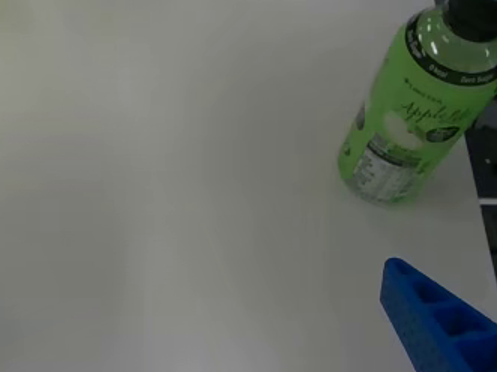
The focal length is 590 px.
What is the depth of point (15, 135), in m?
0.488
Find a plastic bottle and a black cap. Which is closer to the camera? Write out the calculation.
Plastic bottle: pixel (434, 78), depth ≈ 31.3 cm
Black cap: pixel (481, 5), depth ≈ 28.4 cm
Depths: 28.4 < 31.3
Closer: black cap
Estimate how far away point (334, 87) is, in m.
0.502
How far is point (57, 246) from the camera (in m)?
0.438
